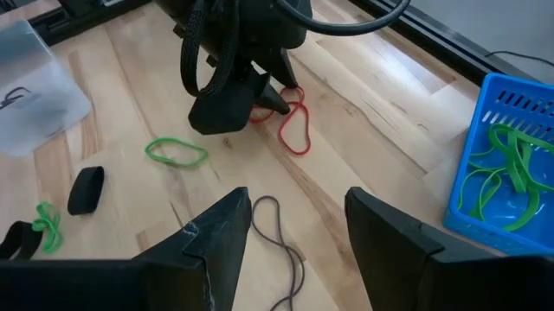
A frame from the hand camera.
### In the hand cam, gripper up or down to aim squarely at the blue basket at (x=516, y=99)? Reply in plain English.
It's up.

### Relative to where the hand is now, is the blue basket left or right? Reply in plain English.
Looks like right.

### Give the depth of the blue basket relative to the camera. I need it in millimeters. Reply in plain English.
It's 257 millimeters away.

